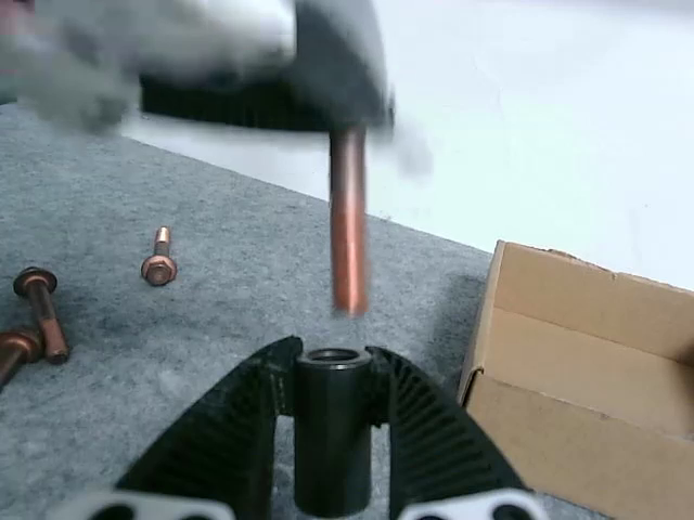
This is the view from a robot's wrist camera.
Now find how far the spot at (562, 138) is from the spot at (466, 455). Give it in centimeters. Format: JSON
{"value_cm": 35}
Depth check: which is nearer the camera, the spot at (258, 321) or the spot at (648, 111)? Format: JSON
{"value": "spot at (258, 321)"}
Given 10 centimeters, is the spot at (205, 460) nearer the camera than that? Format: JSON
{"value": true}
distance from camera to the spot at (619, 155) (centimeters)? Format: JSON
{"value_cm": 37}
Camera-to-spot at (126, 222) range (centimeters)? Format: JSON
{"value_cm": 38}
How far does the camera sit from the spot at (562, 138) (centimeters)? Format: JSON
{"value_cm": 38}
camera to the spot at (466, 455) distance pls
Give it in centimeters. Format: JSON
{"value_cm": 9}
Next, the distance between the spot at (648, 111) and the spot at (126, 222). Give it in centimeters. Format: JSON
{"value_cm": 40}
